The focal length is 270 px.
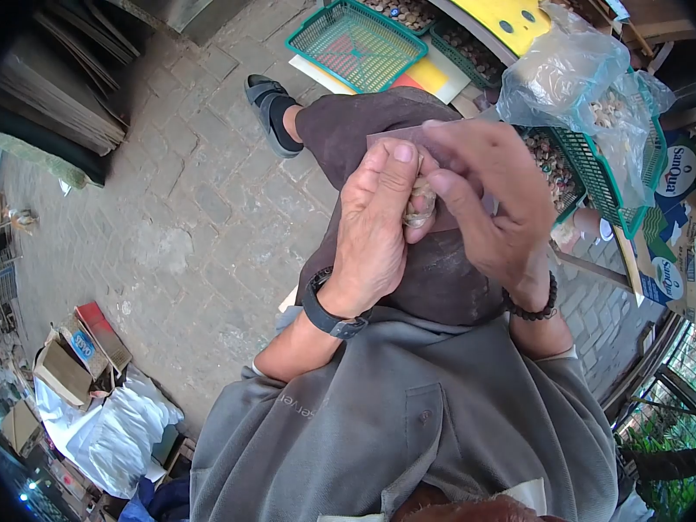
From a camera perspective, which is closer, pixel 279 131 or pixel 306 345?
pixel 306 345

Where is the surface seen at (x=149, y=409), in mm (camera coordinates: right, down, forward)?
(-1072, 782, 958)

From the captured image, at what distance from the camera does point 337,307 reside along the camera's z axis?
21.5 centimetres

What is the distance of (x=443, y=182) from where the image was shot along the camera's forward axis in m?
0.16

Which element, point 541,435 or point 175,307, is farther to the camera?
point 175,307

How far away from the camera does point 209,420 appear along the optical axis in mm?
223

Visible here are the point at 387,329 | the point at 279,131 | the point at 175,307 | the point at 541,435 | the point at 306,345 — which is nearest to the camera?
the point at 541,435

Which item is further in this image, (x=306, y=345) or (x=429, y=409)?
(x=306, y=345)

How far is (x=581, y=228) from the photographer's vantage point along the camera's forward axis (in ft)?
2.27

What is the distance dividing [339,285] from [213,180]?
87.0 cm

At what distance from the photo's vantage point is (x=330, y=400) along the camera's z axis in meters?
0.22

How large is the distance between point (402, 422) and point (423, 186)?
0.637ft

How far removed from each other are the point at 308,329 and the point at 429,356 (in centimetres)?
13.8

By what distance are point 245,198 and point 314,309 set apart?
757mm

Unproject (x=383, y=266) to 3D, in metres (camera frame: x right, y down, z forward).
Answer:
(0.024, 0.004, 0.184)

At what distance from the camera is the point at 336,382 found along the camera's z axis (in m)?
0.24

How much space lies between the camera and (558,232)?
0.68 metres

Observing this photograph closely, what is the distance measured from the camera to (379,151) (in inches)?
7.16

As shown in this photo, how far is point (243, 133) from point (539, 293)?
3.130 feet

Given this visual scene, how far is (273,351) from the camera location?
0.951 ft

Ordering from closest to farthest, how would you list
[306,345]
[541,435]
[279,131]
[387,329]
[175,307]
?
[541,435]
[306,345]
[387,329]
[279,131]
[175,307]

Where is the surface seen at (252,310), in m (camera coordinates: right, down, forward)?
(-0.368, 0.189, 0.972)

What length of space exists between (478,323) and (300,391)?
248mm
